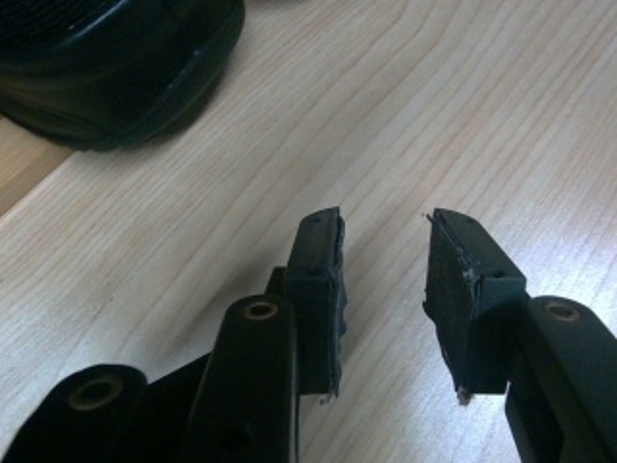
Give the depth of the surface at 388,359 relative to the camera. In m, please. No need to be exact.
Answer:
roughly 0.13 meters
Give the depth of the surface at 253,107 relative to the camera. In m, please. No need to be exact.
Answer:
roughly 0.16 meters
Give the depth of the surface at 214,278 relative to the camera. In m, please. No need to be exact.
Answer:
roughly 0.14 meters
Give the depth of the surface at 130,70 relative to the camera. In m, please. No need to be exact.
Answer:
roughly 0.12 meters
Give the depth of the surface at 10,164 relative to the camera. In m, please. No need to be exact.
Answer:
roughly 0.15 meters
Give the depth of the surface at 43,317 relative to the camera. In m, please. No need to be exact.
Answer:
roughly 0.15 meters
